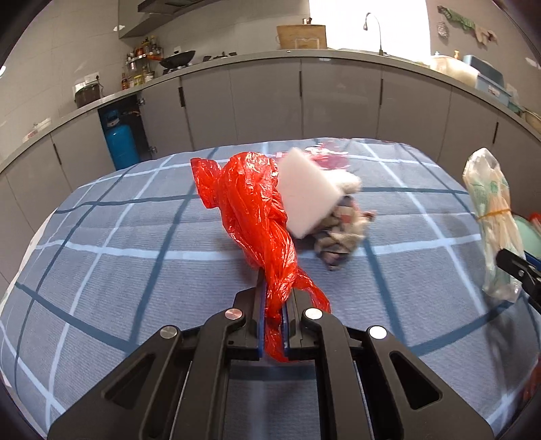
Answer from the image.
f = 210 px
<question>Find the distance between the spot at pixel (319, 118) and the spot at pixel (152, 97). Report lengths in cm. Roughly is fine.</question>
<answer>About 125 centimetres.</answer>
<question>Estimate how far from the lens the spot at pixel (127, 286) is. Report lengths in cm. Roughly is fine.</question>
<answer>About 17 centimetres.</answer>
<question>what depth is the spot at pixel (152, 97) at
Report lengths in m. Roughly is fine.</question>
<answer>About 1.20 metres.</answer>
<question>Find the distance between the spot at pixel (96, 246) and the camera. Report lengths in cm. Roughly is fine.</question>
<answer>About 21 centimetres.</answer>
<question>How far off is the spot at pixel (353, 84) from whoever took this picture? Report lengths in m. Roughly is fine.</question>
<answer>About 0.85 metres.</answer>
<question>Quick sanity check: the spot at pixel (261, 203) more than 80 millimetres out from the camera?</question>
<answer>Yes.</answer>
